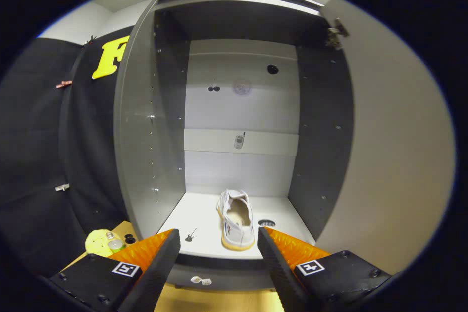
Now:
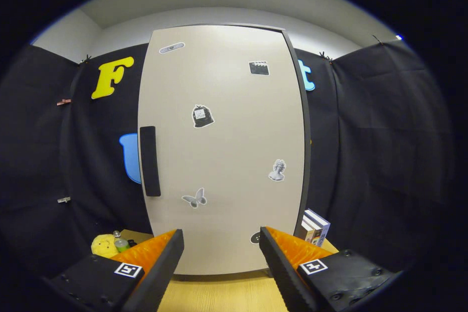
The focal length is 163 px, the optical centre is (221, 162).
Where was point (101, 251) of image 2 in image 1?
[96, 250]
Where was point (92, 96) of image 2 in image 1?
[93, 76]
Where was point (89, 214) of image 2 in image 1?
[89, 201]
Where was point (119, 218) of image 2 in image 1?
[117, 207]
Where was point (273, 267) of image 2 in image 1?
on the gripper
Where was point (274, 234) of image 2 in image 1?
on the gripper
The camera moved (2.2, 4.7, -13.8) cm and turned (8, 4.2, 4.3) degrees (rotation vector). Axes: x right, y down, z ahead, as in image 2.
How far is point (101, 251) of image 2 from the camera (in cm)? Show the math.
Same point in image 1: (96, 250)
Lens distortion: too large to triangulate
Depth ≈ 43.7 cm
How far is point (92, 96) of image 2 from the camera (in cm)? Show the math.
Same point in image 1: (93, 76)
Lens distortion: too large to triangulate
Depth ≈ 69.2 cm
